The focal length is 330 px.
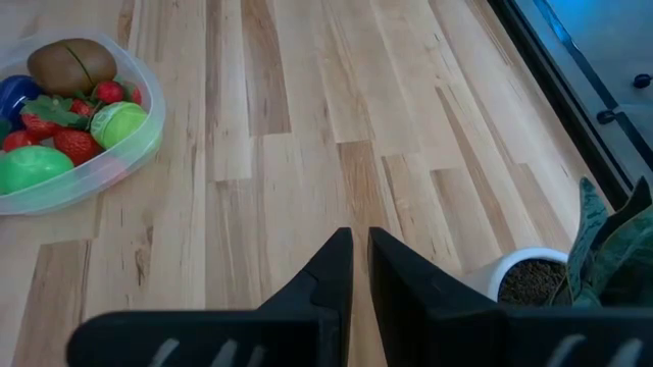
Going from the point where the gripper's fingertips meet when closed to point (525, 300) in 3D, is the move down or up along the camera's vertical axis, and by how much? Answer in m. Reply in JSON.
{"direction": "down", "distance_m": 0.058}

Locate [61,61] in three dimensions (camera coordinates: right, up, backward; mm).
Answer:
(-238, 108, -285)

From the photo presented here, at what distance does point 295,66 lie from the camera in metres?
0.395

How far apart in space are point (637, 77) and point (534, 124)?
210.5cm

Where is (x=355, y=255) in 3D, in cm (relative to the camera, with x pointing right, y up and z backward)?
(2.0, -6.2, -29.4)

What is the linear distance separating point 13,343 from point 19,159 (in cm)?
13.4

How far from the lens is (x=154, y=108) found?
0.941ft

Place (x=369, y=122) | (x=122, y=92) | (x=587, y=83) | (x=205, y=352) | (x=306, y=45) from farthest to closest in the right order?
(x=587, y=83) → (x=306, y=45) → (x=369, y=122) → (x=122, y=92) → (x=205, y=352)

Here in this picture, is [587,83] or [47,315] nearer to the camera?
[47,315]

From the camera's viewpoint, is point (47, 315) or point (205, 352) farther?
point (47, 315)

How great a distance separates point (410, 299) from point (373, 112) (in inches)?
12.85

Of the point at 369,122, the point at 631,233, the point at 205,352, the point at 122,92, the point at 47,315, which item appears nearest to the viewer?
the point at 205,352

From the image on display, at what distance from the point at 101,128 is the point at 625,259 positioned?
364mm

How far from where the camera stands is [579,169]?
0.361 metres

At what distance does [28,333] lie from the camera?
9.48 inches

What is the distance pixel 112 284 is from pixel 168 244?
0.165ft

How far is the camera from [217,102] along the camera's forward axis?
0.359 metres

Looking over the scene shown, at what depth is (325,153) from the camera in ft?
1.118

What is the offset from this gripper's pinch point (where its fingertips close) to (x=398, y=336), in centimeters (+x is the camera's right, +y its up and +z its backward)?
(0.4, -1.5, 3.6)

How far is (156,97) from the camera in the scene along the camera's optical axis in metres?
0.299

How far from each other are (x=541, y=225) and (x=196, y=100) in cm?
38.0

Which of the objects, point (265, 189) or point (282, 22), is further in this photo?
point (282, 22)

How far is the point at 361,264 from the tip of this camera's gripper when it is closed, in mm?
189

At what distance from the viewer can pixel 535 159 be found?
362mm

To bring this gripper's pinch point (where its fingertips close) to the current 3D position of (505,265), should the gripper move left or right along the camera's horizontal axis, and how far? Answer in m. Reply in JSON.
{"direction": "right", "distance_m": 0.107}

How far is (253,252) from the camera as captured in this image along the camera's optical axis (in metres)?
0.285

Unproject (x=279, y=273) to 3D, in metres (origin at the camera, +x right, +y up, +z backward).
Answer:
(-0.046, -0.075, -0.278)
